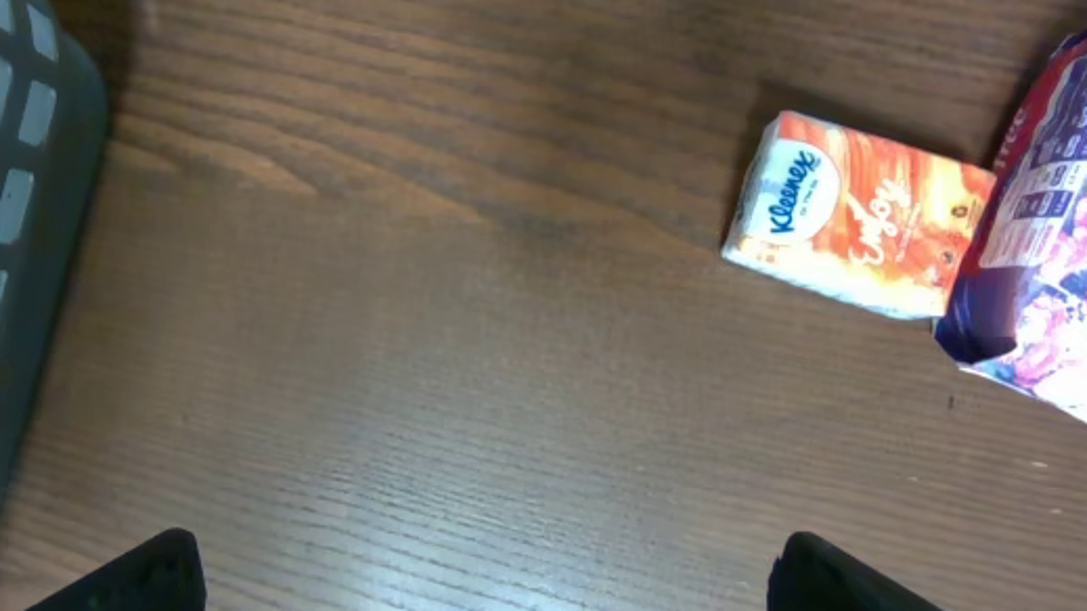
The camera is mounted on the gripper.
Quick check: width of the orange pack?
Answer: 0.08 m
